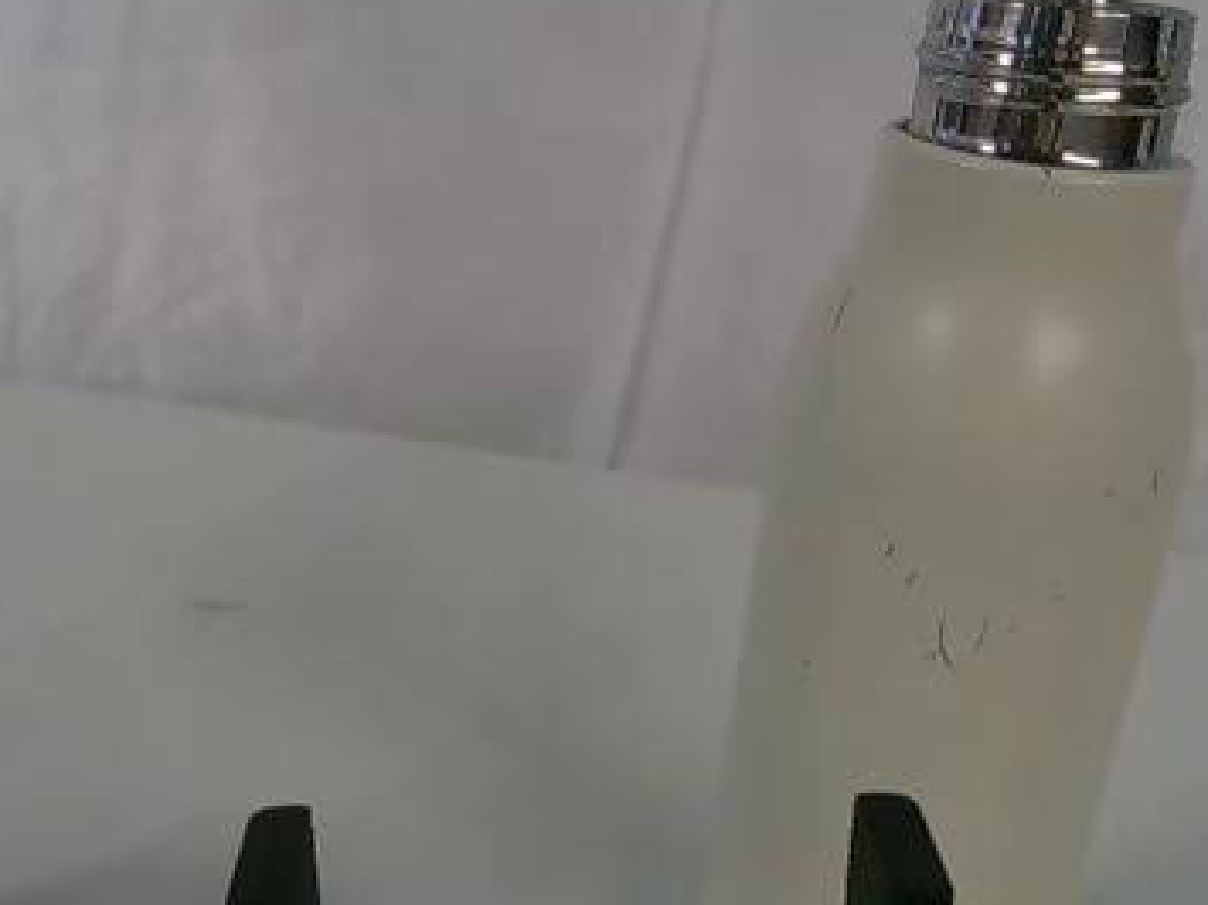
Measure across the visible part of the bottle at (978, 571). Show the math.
Actual size ≈ 6.1 cm
Endpoints: (764, 527), (1147, 606)
Size in the image = √((1147 - 764)² + (606 - 527)²) = 391 px
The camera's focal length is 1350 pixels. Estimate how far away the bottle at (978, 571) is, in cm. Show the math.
Depth = focal length × actual size / size in the image = 1350 × 6.1 / 391 = 21.1 cm
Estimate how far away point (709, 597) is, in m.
0.487
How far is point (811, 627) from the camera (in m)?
0.221
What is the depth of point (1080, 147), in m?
0.188
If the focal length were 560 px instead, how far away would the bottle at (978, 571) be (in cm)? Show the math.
Depth = focal length × actual size / size in the image = 560 × 6.1 / 391 = 8.7 cm
